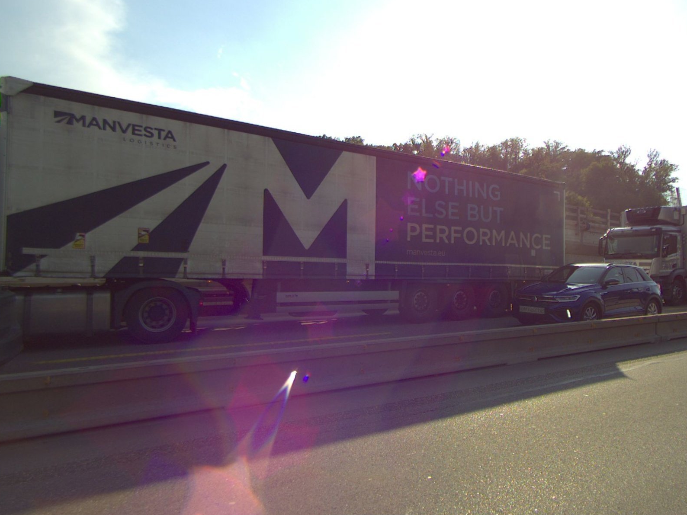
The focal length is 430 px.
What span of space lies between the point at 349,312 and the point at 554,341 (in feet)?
20.9

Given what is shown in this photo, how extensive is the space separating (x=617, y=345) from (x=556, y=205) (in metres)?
6.56

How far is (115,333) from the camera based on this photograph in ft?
26.9

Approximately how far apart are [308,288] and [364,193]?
240cm

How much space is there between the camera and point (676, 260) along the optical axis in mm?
16167

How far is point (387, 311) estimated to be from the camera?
40.4 feet

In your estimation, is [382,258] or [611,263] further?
[611,263]

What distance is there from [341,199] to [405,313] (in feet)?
10.2

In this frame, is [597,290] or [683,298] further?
[683,298]

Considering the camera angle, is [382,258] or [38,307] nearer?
[38,307]

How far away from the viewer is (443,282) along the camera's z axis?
36.1 ft

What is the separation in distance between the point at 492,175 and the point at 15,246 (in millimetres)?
10514

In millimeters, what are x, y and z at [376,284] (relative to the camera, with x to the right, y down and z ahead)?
(803, 629, 10377)

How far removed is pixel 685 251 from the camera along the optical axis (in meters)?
16.0

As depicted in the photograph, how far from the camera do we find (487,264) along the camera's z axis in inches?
452

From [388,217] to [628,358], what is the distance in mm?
5494

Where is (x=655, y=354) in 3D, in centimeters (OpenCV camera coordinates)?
(513, 153, 669)

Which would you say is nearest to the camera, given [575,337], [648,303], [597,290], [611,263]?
[575,337]

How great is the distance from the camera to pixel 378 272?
9.78m

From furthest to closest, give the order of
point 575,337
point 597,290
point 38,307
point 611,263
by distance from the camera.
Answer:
point 611,263
point 597,290
point 575,337
point 38,307

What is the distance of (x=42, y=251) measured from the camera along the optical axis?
6923 millimetres

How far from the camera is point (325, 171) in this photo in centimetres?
923

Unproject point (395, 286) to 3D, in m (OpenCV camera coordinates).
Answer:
(1.28, 0.68, 10.35)
